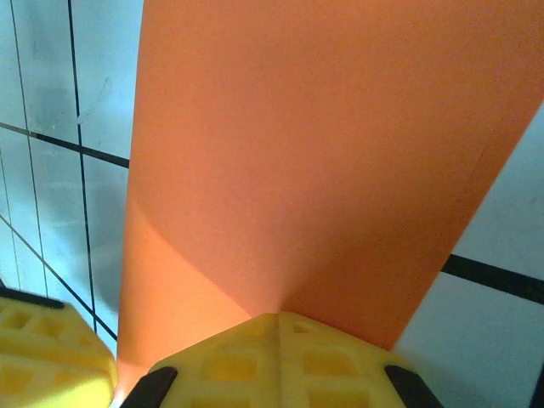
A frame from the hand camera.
If I drew a straight line from the spot at pixel (174, 153) to the spot at pixel (195, 26), how long would it be (cm)?

4.0

If I drew a straight line from the spot at pixel (323, 55) to the spot at pixel (246, 167), how long would it be (cm)?

3.6

If I drew a straight line from the spot at pixel (355, 56) to the spot at pixel (121, 331), how long would it be (cm)?

17.5

How far does the camera sit from the spot at pixel (174, 153) (cm)?

11.5

What's the camera depth reading for the spot at pixel (195, 26) (cm)?

9.7

Which of these two is further from the camera: the spot at pixel (365, 123), the spot at pixel (246, 167)?

spot at pixel (246, 167)

Looking at this photo, what's the depth of the spot at pixel (323, 55) (cm)?

7.3

